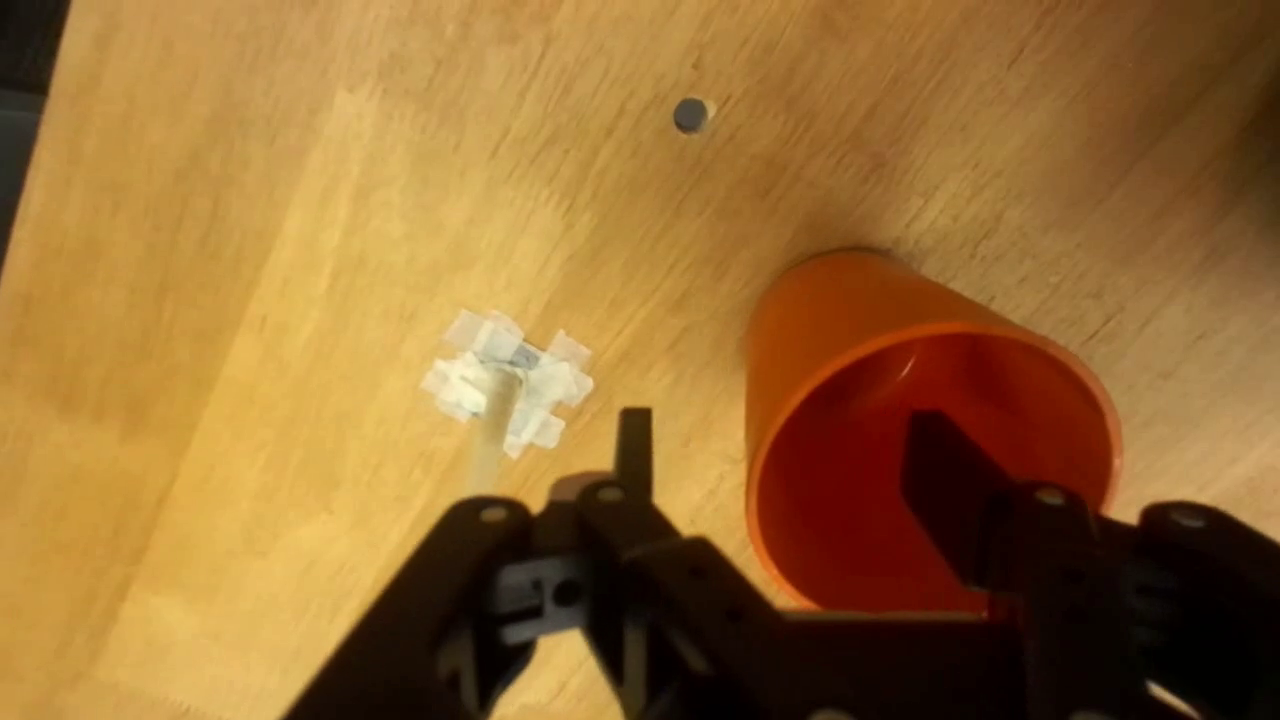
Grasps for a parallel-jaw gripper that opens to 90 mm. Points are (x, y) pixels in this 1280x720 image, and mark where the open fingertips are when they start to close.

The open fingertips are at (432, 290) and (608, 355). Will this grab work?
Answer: No

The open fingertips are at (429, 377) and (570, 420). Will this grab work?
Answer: Yes

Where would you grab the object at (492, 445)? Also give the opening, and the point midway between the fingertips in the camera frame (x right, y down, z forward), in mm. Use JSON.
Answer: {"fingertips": [[410, 391], [579, 439]], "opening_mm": 56, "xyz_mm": [-47, 17, 235]}

